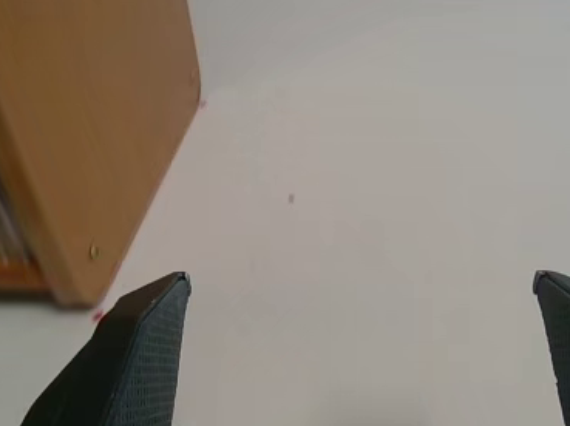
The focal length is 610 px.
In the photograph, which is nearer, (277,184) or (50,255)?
(50,255)

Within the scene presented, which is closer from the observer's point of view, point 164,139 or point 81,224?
point 81,224

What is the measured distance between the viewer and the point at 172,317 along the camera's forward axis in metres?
0.099

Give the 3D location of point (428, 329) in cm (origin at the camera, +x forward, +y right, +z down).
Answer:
(18.5, 4.5, 3.6)

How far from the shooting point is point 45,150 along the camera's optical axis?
178mm

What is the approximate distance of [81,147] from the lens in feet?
0.648

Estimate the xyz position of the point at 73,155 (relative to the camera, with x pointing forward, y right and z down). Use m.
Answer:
(0.193, -0.065, -0.018)

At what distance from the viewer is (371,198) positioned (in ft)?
0.776

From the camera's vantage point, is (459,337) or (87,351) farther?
(459,337)

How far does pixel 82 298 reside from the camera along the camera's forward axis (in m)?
0.198

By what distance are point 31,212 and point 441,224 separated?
137 millimetres

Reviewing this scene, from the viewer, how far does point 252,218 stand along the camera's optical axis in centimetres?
23.5

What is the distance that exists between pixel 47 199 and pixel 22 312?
5.2cm

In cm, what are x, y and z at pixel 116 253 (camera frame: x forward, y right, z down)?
(22.0, -6.0, 1.5)

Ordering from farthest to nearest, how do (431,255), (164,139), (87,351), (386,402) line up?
1. (164,139)
2. (431,255)
3. (386,402)
4. (87,351)

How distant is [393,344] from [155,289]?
103 mm

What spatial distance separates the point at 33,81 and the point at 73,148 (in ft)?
0.088

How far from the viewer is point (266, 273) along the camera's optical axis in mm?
212

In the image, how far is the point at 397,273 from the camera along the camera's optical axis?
205 millimetres

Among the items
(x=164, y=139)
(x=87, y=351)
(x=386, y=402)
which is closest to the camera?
(x=87, y=351)

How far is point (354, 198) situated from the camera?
9.36 inches

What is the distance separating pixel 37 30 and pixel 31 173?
4.0 centimetres

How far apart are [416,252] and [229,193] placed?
81 millimetres
